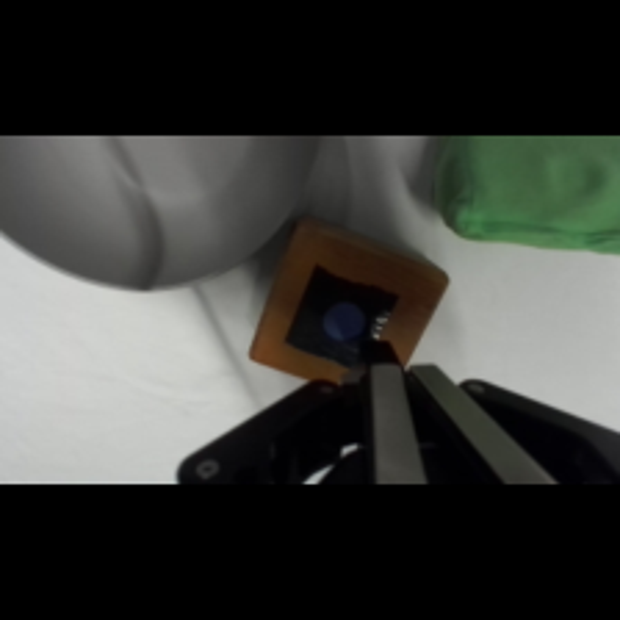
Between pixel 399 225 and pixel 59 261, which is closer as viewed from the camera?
pixel 59 261

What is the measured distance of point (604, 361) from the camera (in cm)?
23.0

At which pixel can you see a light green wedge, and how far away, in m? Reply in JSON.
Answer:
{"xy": [532, 195], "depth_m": 0.145}

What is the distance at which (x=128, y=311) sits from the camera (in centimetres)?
23.3

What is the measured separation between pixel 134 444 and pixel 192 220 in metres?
0.190

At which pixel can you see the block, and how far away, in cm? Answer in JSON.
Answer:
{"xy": [347, 311], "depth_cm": 18.9}

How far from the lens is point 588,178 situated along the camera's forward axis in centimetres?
14.6

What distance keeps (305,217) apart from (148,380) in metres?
0.169

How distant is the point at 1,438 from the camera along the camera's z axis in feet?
0.895

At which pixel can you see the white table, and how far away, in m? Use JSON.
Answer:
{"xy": [125, 402], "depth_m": 0.257}

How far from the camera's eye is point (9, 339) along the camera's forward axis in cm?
24.3

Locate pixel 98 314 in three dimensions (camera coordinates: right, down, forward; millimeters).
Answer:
(-149, 0, 234)

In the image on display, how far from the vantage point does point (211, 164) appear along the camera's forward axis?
19.7 centimetres

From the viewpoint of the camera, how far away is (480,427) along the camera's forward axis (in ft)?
0.278

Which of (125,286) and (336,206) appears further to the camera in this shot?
(336,206)

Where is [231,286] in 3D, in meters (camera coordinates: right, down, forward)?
(-0.053, -0.019, 0.224)

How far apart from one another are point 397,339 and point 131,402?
8.08 inches

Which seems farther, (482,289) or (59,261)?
(482,289)

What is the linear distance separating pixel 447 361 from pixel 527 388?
0.063 m

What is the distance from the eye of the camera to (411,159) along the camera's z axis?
19.4cm

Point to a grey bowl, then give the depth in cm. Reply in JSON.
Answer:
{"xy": [153, 200], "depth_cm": 20.3}
